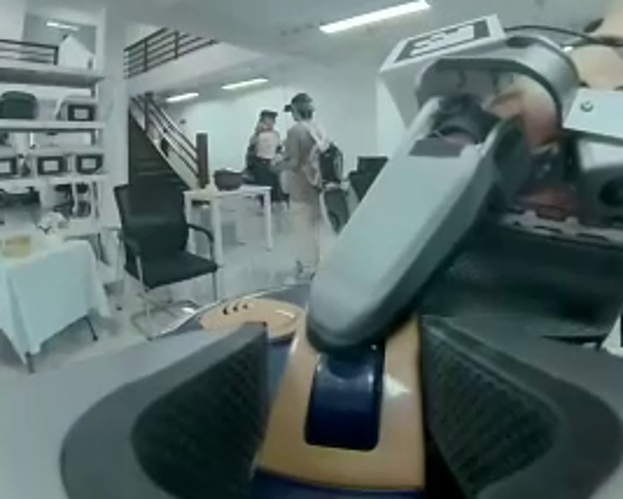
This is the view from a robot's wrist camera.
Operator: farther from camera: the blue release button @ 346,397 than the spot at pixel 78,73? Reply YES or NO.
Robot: NO
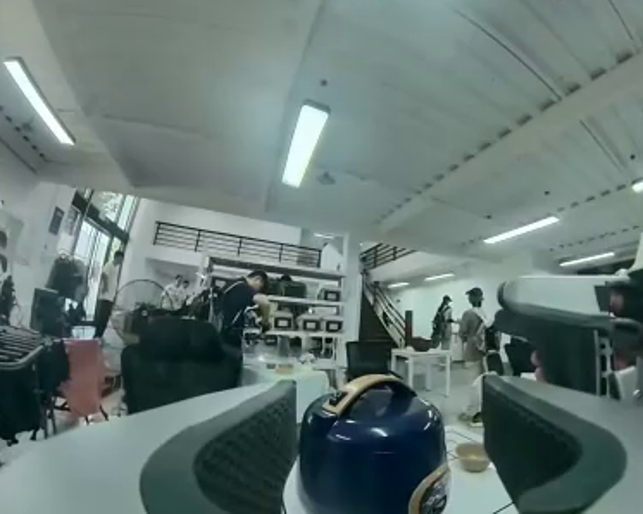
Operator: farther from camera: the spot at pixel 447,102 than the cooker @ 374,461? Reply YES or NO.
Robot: YES
